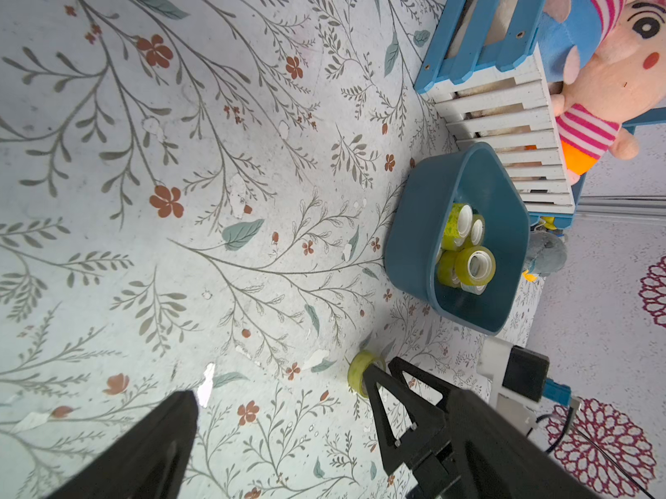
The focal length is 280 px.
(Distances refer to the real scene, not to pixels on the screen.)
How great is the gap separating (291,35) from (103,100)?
0.126 meters

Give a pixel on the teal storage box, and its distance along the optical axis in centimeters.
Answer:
(417, 241), 26.6 centimeters

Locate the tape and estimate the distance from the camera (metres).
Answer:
(358, 371), 0.297 metres

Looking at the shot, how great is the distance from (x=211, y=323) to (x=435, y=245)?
0.621 feet

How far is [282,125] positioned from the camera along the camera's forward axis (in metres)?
0.204

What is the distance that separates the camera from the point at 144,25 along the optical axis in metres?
0.146

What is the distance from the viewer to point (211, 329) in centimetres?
19.6

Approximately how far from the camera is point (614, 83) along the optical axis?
310 mm

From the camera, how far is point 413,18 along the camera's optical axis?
276mm

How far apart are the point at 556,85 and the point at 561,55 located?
0.098m

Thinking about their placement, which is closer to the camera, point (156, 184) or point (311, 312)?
point (156, 184)

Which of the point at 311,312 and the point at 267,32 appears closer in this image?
the point at 267,32

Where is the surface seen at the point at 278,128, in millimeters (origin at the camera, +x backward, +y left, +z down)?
(-203, 40, -83)

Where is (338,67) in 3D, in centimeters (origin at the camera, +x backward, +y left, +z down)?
(-22.7, -0.4, -14.0)

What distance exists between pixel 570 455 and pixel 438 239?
0.806 metres

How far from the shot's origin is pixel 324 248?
0.826ft

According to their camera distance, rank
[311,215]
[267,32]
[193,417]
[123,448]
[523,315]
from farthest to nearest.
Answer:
1. [523,315]
2. [311,215]
3. [267,32]
4. [193,417]
5. [123,448]

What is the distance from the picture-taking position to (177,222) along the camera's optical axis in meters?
0.171

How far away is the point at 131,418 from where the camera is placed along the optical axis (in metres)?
0.172
